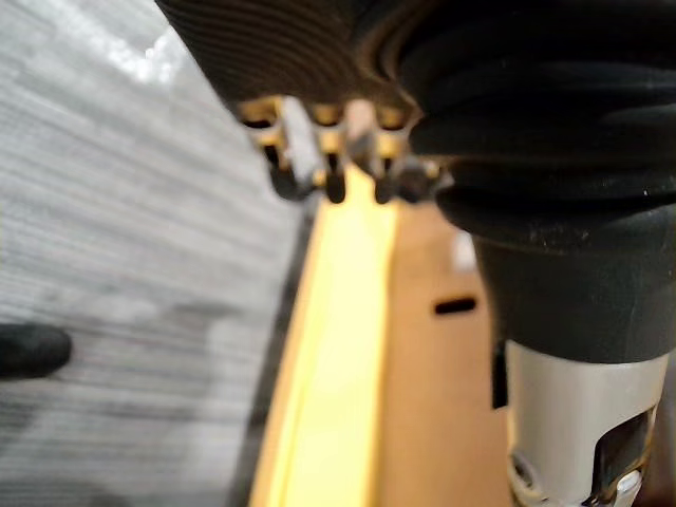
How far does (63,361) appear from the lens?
45.5 cm

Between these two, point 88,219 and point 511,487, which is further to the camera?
point 88,219

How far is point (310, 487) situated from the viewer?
43.5 centimetres

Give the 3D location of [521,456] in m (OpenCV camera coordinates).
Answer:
(0.037, 0.041, 0.071)

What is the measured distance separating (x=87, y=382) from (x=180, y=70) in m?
0.60

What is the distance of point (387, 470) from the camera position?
1.586 feet

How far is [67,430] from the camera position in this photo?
44.3 centimetres

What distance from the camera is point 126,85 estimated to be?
1.932ft

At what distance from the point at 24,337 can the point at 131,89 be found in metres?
0.45

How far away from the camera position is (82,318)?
18.89 inches

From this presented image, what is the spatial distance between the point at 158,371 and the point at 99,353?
0.09 metres

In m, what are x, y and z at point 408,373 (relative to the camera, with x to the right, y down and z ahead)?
(0.092, 0.171, 0.511)

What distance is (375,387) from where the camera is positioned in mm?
537

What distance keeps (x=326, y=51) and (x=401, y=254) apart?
547 millimetres

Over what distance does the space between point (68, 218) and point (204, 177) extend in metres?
0.23

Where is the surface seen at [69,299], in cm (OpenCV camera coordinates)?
(-41.2, 5.0, 47.4)

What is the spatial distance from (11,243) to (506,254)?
63.3 centimetres

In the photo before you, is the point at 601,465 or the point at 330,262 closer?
the point at 601,465

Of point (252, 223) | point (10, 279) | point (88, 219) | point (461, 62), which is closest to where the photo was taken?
point (461, 62)

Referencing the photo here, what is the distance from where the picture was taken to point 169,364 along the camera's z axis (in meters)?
0.54

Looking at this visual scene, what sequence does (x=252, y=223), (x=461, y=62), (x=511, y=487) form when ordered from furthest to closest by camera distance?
1. (x=252, y=223)
2. (x=511, y=487)
3. (x=461, y=62)

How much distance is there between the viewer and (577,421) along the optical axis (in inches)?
2.37

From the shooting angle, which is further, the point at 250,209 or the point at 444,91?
the point at 250,209
